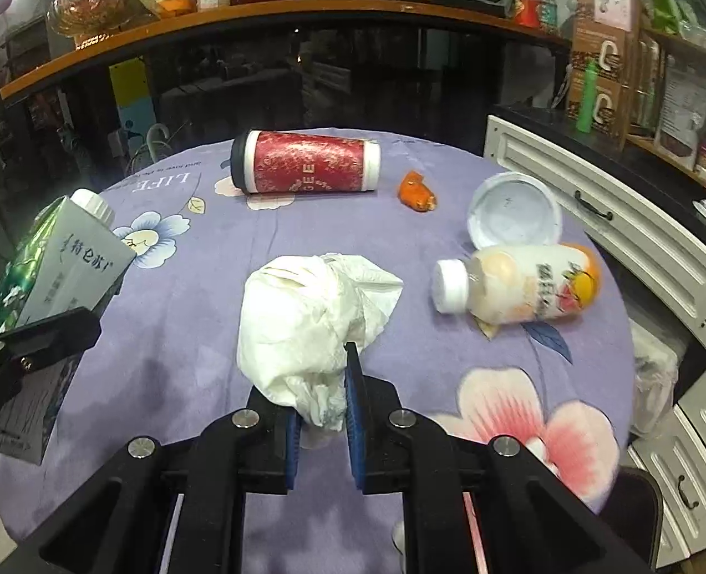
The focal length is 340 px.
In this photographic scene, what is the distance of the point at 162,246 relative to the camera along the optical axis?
1.129 feet

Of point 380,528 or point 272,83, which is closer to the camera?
point 380,528

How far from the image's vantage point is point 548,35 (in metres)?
0.696

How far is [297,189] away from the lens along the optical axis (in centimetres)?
40.8

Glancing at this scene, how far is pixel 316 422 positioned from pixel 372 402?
1.7 cm

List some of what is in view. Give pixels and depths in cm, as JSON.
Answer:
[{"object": "orange peel", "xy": [417, 191], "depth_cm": 39.4}, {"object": "crumpled white tissue", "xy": [310, 319], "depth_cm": 10.5}, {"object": "small bottle", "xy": [514, 286], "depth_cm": 22.3}, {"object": "white lid", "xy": [514, 211], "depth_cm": 30.6}, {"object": "red cup", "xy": [307, 164], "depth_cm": 38.2}, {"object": "carton", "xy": [61, 270], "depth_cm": 9.9}]

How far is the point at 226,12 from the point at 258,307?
2.186 ft

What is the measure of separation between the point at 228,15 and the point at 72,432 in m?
0.695

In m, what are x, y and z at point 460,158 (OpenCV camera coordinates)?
(0.184, -0.211, 0.524)

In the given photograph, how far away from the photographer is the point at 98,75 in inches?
28.35

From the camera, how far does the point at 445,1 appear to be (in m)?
0.634

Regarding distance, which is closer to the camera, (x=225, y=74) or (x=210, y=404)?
(x=210, y=404)

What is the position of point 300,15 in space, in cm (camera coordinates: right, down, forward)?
(-9.5, -55.7, 53.4)

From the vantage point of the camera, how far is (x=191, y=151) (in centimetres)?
58.5

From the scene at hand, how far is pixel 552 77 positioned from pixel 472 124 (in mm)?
465

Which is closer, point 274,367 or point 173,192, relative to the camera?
point 274,367

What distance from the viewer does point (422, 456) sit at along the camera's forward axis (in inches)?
2.67

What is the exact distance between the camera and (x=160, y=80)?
1.161 m
